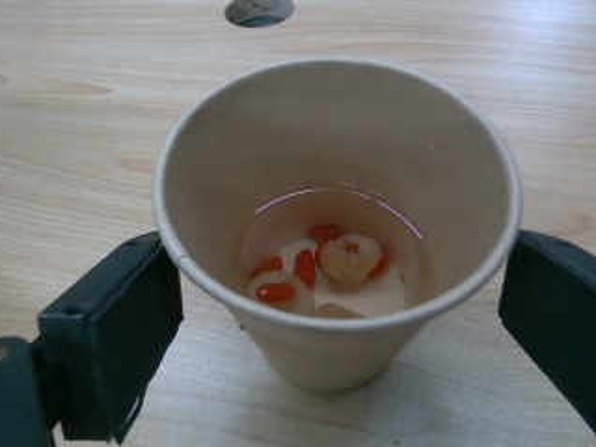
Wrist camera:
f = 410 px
What's the camera depth reading for point (460,330)?
That's 0.143 m.
How far away from the viewer does point (583,32) sit?
Roughly 0.249 m from the viewpoint.
Is it the case that point (103,365) lies farther from the camera than point (300,220)?
No
Need the farther of point (477,362) and point (97,185) from the camera.
Point (97,185) is farther.
Tell me the distance from the viewpoint to point (19,323).
Looks like 0.156 m.
